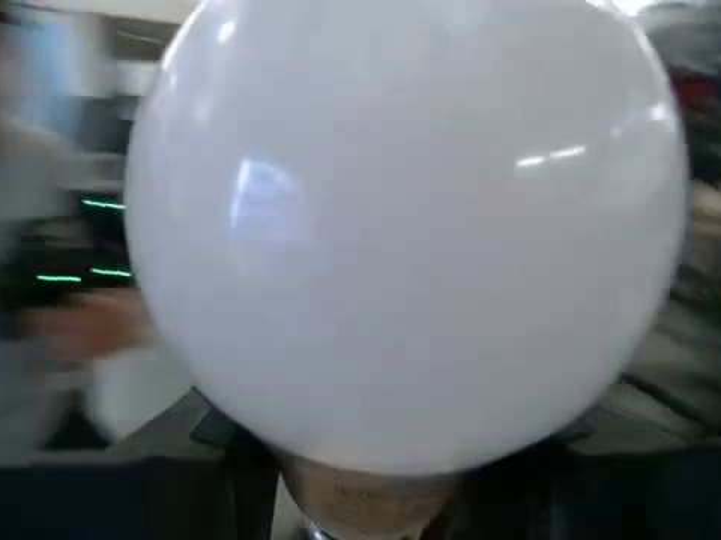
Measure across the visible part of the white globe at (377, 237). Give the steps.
Real size ≈ 6.7 cm
Edges: (129, 237), (681, 237)
Apparent size = 681 - 129 = 552 px
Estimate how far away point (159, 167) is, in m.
0.06
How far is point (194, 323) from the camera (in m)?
0.06
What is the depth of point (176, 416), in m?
0.07
